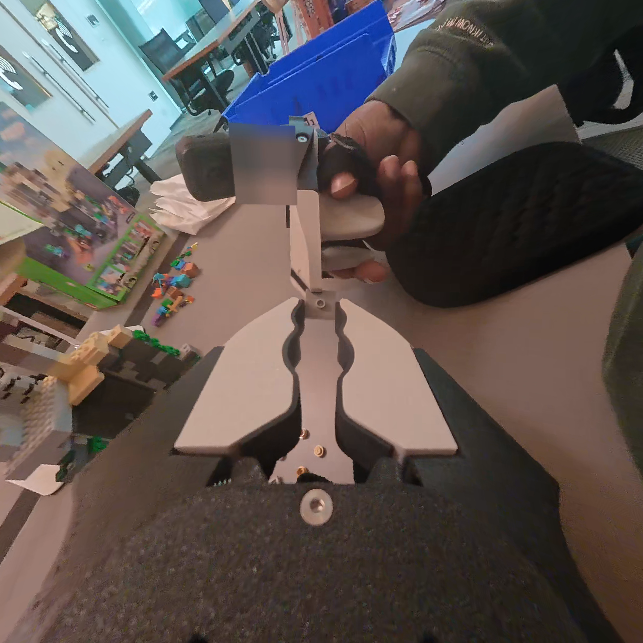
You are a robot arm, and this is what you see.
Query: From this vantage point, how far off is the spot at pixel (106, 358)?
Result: 9.8 inches
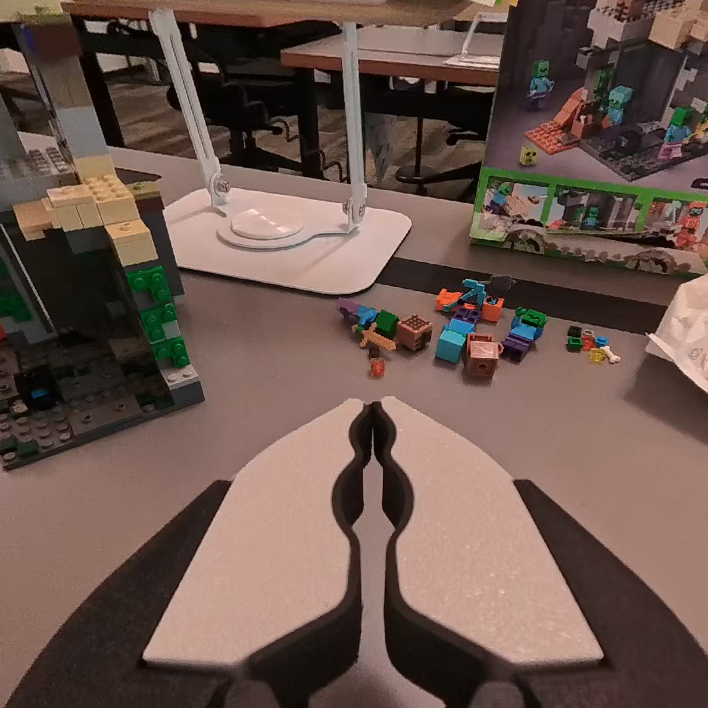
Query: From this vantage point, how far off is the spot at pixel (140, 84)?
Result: 190.0 inches
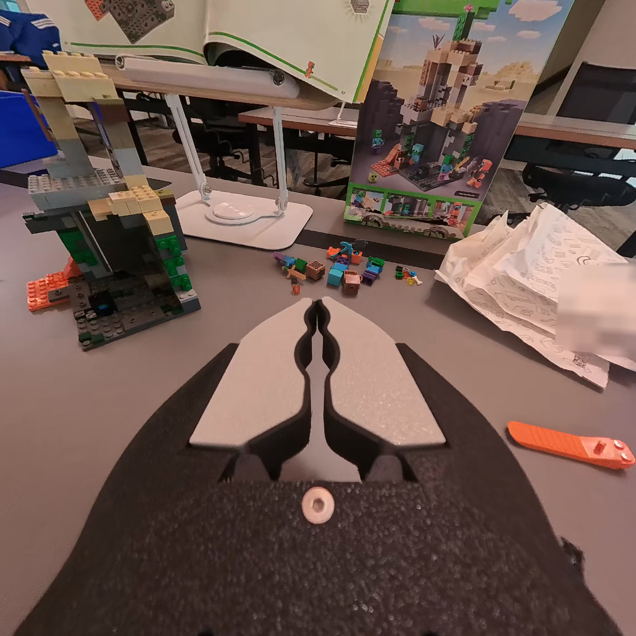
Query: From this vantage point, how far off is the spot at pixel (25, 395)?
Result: 7.4 inches
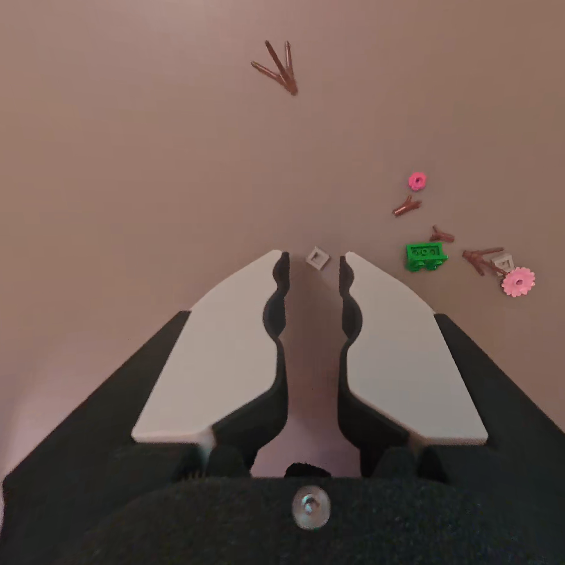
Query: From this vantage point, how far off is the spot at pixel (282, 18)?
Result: 4.8 inches
